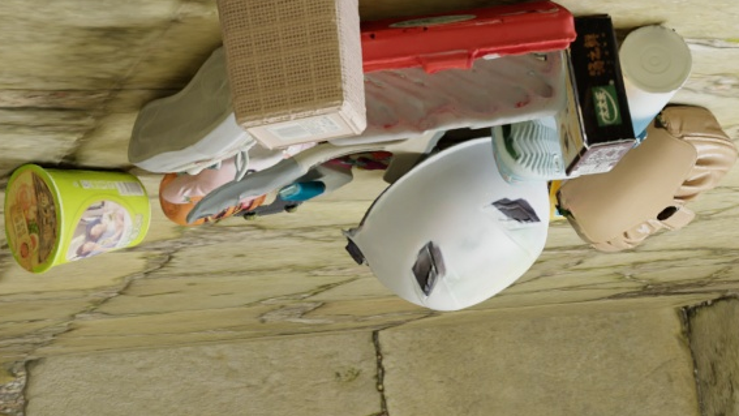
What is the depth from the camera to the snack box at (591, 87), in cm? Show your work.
Edges: (577, 16), (603, 172)
Real size parallel to the image plane ≈ 13.5 cm
Size in pixels = sqrt((603 - 577)^2 + (172 - 16)^2) = 158 px
Focal length ≈ 1200 px
Depth = focal length * real size / size in pixels = 1200 * 13.5 / 158 = 102.5 cm
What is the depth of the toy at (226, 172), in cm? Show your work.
Edges: (158, 195), (316, 144)
Real size parallel to the image plane ≈ 16.5 cm
Size in pixels = sqrt((316 - 158)^2 + (195 - 144)^2) = 166 px
Depth = focal length * real size / size in pixels = 1200 * 16.5 / 166 = 119.3 cm
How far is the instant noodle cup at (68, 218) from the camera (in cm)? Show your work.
Edges: (3, 218), (150, 218)
Real size parallel to the image plane ≈ 15.4 cm
Size in pixels = 150 - 3 = 147 px
Depth = focal length * real size / size in pixels = 1200 * 15.4 / 147 = 125.7 cm
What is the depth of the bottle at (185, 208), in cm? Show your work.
Edges: (160, 180), (263, 205)
Real size parallel to the image plane ≈ 11.7 cm
Size in pixels = sqrt((263 - 160)^2 + (205 - 180)^2) = 106 px
Depth = focal length * real size / size in pixels = 1200 * 11.7 / 106 = 132.5 cm
